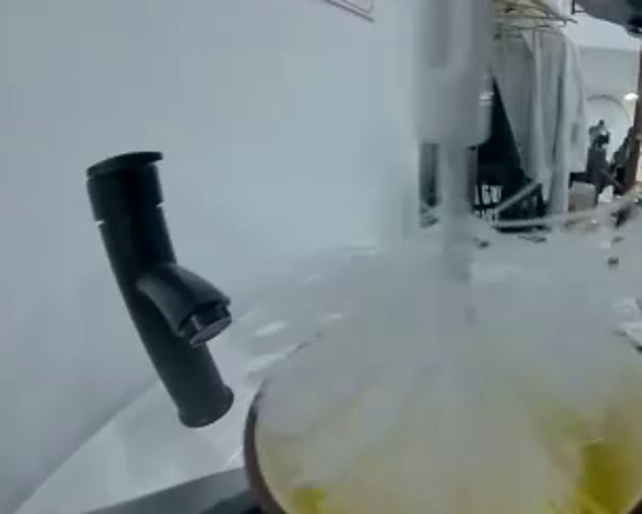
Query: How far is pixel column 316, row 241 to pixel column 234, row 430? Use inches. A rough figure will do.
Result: Estimated: 11 in.
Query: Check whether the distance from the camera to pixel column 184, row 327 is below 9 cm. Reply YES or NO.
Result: NO.
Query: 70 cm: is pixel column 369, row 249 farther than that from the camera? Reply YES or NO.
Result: NO.
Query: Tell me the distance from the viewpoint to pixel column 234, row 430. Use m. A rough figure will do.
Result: 0.23 m from the camera.
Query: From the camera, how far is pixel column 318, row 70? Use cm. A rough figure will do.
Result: Maybe 42 cm.
